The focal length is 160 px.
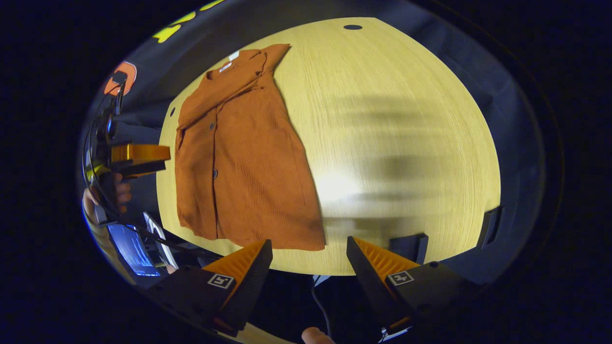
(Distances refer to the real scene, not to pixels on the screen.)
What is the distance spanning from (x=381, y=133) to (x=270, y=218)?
0.726ft

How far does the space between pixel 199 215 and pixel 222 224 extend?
101mm

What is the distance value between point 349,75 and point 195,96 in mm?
510

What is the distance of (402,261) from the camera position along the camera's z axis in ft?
0.260

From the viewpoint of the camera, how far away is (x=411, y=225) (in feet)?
0.547

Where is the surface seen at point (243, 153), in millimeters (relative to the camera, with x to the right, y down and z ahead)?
(-116, -39, 272)

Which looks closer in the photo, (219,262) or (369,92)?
(219,262)

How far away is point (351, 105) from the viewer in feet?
0.721

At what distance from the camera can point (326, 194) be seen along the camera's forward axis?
0.716ft

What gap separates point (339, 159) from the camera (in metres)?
0.217

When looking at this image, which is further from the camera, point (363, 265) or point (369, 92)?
point (369, 92)

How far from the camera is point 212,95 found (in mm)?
336

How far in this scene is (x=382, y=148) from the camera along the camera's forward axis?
0.197 m

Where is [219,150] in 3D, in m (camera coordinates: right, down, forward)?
(-0.189, -0.053, 0.300)

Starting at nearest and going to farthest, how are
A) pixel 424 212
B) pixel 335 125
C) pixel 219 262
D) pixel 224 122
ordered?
pixel 219 262, pixel 424 212, pixel 335 125, pixel 224 122

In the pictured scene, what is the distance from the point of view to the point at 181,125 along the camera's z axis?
36.5 cm

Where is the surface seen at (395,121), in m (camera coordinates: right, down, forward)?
(0.132, -0.086, 0.192)

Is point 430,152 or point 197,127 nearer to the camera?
point 430,152

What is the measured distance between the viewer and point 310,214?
0.213 metres

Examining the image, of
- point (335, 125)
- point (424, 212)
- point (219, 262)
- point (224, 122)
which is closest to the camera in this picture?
point (219, 262)

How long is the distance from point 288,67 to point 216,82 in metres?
0.266

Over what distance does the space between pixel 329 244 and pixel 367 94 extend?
0.895 ft

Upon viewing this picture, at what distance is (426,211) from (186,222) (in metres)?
0.564
